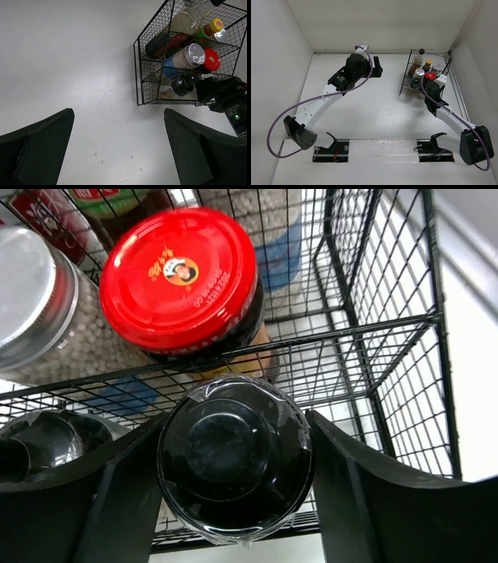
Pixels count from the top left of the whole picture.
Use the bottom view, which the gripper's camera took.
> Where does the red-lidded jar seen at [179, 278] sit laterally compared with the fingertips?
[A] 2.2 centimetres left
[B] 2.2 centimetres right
A
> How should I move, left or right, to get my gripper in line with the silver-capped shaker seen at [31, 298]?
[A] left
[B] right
A
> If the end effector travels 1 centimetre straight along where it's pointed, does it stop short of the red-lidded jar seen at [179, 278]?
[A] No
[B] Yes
B
